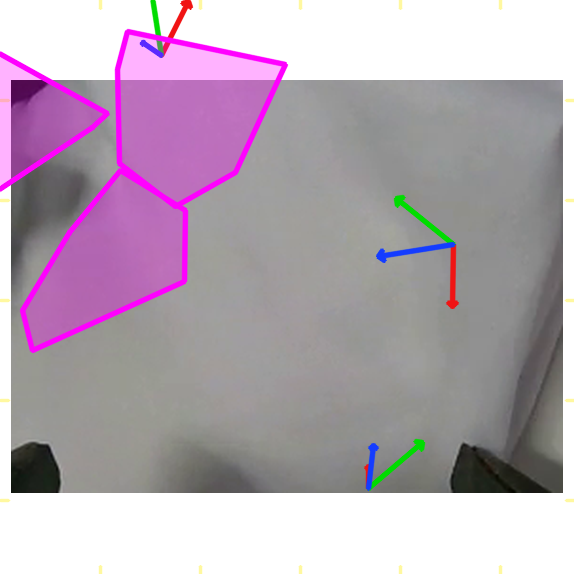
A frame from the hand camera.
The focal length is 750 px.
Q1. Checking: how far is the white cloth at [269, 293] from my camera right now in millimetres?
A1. 183 millimeters

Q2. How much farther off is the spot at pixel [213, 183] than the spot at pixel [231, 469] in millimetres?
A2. 29 millimeters

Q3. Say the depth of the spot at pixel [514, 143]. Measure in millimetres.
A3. 151 millimeters

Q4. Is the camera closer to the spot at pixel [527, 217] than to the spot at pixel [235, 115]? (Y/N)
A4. Y

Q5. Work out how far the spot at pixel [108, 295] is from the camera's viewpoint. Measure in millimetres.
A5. 220 millimeters

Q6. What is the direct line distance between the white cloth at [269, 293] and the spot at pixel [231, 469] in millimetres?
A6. 44 millimeters

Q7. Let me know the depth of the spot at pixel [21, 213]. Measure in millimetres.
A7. 261 millimeters

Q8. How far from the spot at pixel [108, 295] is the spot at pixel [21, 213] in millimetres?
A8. 63 millimeters

